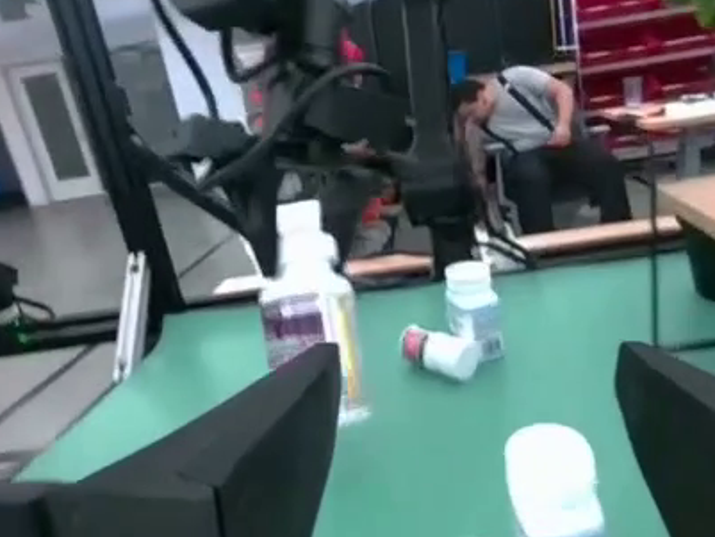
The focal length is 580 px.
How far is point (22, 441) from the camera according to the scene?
7.612 ft

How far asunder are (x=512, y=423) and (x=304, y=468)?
1.193ft

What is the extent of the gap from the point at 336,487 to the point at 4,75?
197.36 inches

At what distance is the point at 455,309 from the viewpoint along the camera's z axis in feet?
1.65

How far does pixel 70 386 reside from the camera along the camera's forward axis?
2.74 m

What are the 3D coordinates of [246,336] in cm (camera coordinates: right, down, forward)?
(-11.9, 7.5, 65.4)

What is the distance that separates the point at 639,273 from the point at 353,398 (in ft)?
1.31

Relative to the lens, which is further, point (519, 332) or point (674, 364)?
point (519, 332)

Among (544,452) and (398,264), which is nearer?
(544,452)

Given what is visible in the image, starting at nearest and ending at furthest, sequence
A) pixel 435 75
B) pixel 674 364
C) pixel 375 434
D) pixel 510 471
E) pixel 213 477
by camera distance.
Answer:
pixel 213 477 → pixel 674 364 → pixel 510 471 → pixel 375 434 → pixel 435 75

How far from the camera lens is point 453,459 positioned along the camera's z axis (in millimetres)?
393

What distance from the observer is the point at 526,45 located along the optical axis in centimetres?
371.3

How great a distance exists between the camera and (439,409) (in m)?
0.45

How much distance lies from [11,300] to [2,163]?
4.45 metres

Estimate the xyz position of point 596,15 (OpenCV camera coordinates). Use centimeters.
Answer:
(154.3, -163.5, 355.1)

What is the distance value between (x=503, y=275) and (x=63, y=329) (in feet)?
1.86

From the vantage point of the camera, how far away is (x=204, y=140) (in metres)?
0.37

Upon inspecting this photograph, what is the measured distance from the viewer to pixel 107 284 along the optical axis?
11.746 feet

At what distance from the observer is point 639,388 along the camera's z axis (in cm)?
9.2

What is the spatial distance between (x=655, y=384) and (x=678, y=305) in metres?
0.51

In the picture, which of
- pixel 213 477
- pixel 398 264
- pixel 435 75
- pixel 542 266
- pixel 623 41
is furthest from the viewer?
pixel 623 41

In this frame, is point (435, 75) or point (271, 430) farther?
point (435, 75)

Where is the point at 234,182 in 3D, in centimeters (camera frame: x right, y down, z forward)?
(-8.1, -5.7, 39.8)
